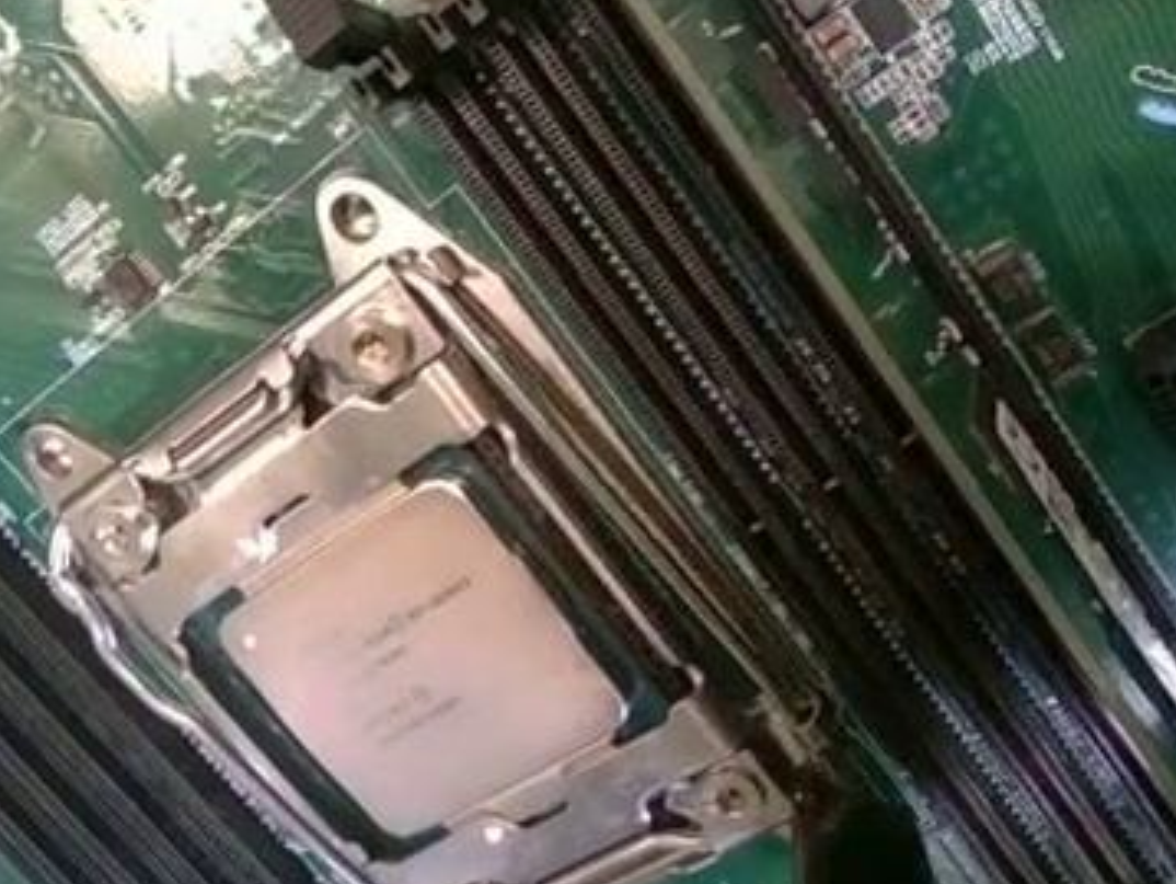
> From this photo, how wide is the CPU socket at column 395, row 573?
Best guess: 0.082 m.
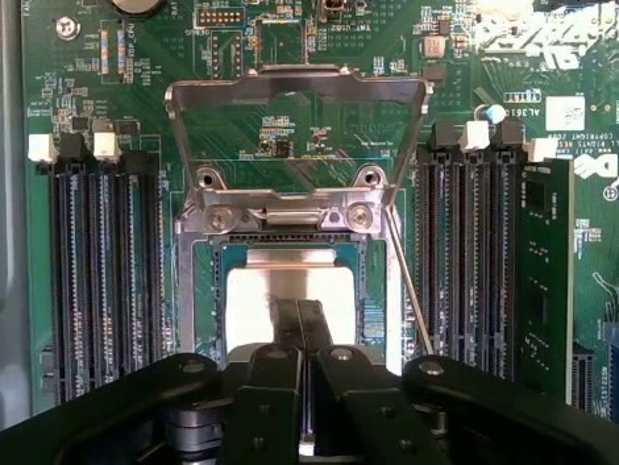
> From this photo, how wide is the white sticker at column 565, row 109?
Best guess: 0.014 m.
